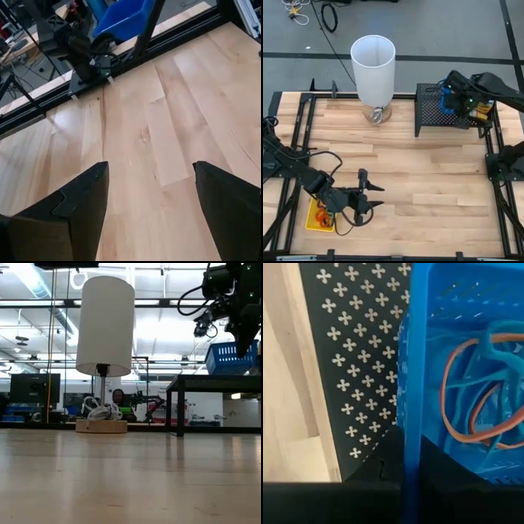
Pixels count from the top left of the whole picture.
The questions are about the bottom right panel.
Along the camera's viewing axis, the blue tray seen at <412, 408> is 7.1 centimetres out.
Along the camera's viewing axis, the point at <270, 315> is 24.8 centimetres out.
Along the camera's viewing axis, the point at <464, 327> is 15.8 centimetres out.
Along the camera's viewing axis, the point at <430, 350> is 15.8 centimetres out.
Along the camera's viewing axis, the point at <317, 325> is 13.5 centimetres out.
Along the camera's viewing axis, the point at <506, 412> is 17.1 centimetres out.
